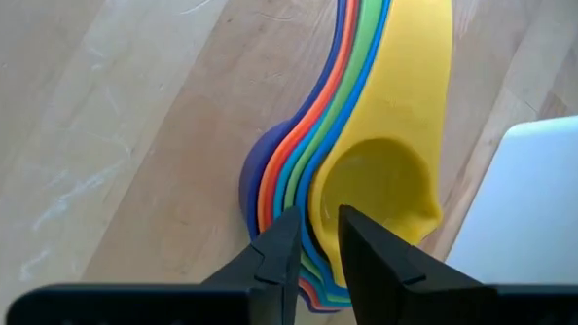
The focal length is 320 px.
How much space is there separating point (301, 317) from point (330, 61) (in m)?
0.152

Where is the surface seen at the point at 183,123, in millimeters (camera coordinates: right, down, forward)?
(-54, -20, 163)

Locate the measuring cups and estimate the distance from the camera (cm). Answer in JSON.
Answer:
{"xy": [368, 138], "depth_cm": 11.5}

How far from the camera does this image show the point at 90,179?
0.152 meters

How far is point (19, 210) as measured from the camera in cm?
14.4

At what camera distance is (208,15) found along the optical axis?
16.3cm

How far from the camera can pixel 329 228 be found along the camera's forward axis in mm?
121

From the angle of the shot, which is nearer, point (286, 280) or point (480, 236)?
point (286, 280)

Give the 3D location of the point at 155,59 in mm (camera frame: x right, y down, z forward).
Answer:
(-66, -51, 157)

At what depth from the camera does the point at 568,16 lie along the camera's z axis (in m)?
0.243

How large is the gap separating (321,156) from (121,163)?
104 millimetres

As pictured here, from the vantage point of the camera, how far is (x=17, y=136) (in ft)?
0.466

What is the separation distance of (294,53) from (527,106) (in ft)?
0.621

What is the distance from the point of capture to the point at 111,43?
0.151m

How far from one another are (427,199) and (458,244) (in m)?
0.123

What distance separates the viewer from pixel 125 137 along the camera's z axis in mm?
155

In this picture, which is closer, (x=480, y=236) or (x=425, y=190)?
(x=425, y=190)

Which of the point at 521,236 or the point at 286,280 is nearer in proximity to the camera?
the point at 286,280
